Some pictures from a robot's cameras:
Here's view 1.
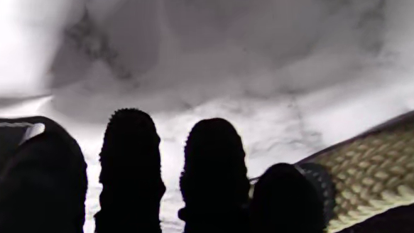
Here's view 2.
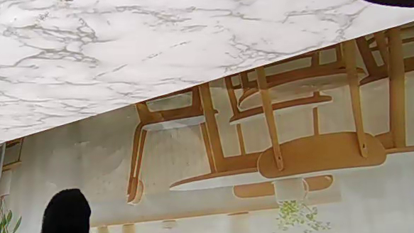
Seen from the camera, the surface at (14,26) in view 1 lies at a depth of ten centimetres.
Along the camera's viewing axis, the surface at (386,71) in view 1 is thirteen centimetres out.
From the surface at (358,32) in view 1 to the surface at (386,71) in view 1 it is two centimetres.
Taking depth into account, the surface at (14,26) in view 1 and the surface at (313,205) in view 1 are nine centimetres apart.
